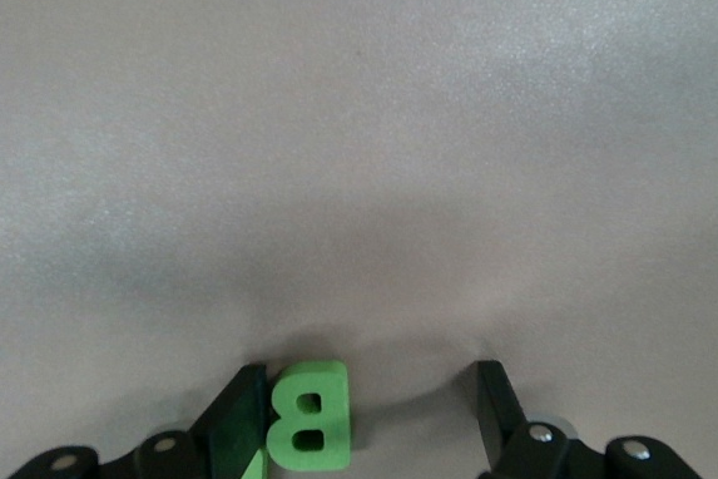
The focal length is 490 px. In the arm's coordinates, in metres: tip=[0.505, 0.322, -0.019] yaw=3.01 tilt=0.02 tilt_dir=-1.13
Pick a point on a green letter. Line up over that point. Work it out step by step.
Green letter: pixel (310, 439)
Spot straight below the gripper: (371, 383)
Offset right in the picture ≈ -0.018 m
Offset up in the picture ≈ -0.010 m
Picture right, in the arm's axes = (cos(yaw), sin(yaw)) = (cos(3.01), sin(3.01)) = (-0.991, 0.131)
Picture up, in the arm's axes = (-sin(yaw), cos(yaw)) = (-0.131, -0.991)
Move = offset right × picture right + offset up × picture up = -0.018 × (-0.991, 0.131) + (-0.010) × (-0.131, -0.991) = (0.019, 0.008) m
Goal = tip + move = (0.505, 0.322) + (0.019, 0.008) = (0.524, 0.330) m
Distance to move = √(0.019² + 0.008²) = 0.021 m
Lined up before the move (within 0.02 m)? 0.021 ≥ 0.02, so no
